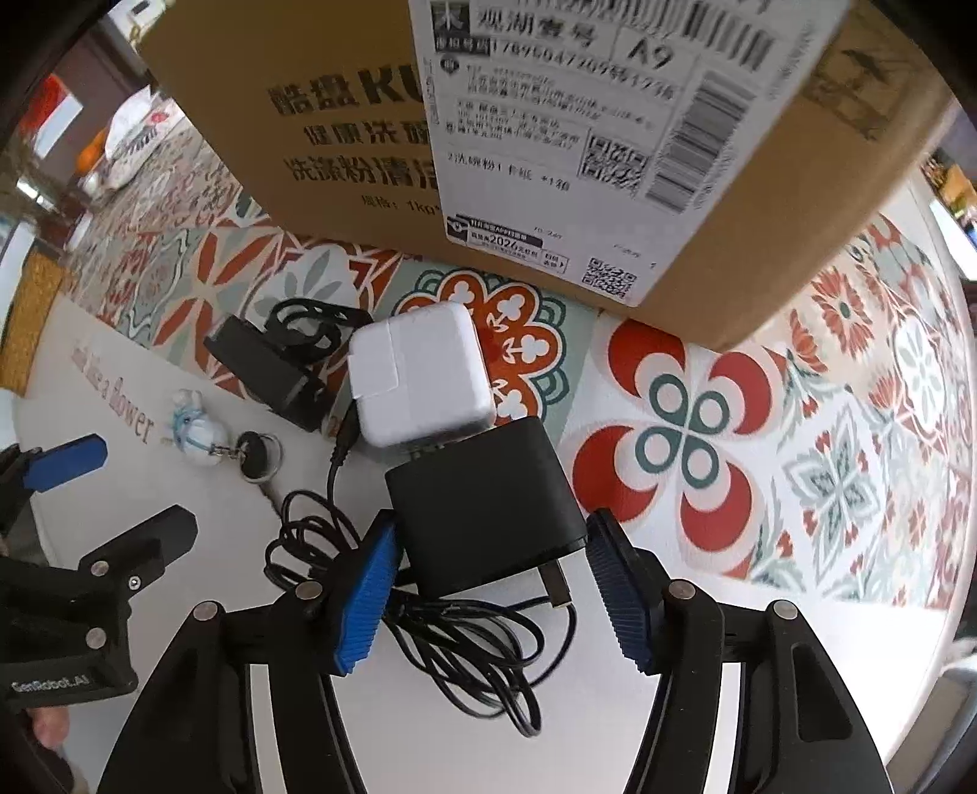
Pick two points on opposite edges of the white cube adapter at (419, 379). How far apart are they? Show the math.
True size ≈ 4.6 cm
Edge pixels: (351, 398), (484, 361)
Size in the image = √((484 − 351)² + (398 − 361)²) = 138 px
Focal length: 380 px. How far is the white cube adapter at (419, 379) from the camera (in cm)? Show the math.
Depth = focal length × true size / size in the image = 380 × 4.6 / 138 = 12.7 cm
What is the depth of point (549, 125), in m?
0.067
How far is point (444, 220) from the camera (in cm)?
11.9
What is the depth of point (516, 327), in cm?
14.8
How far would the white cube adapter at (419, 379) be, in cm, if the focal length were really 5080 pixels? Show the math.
Depth = focal length × true size / size in the image = 5080 × 4.6 / 138 = 169.3 cm
